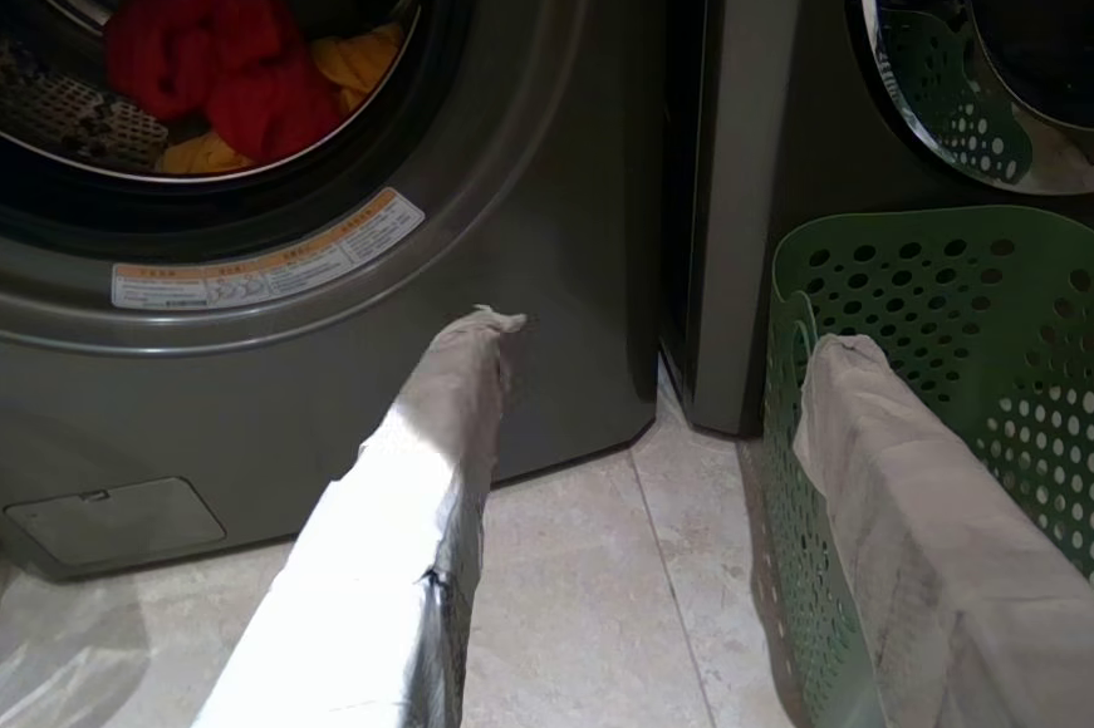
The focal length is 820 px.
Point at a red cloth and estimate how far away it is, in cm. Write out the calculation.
Location: (204, 39)
Endpoints: (129, 96), (299, 34)
Size in pixels = √((299 - 129)² + (96 - 34)²) = 181 px
Physical size ≈ 14.9 cm
Depth = focal length · physical size / size in pixels = 820 · 14.9 / 181 = 67.5 cm
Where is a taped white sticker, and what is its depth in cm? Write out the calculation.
Location: (181, 286)
Endpoints: (114, 305), (423, 217)
Size in pixels = √((423 - 114)² + (305 - 217)²) = 321 px
Physical size ≈ 23.6 cm
Depth = focal length · physical size / size in pixels = 820 · 23.6 / 321 = 60.3 cm
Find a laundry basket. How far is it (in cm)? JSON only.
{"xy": [1007, 309], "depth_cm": 71.5}
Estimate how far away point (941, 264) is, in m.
0.696
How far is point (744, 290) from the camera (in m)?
0.729
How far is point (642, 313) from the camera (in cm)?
75.9
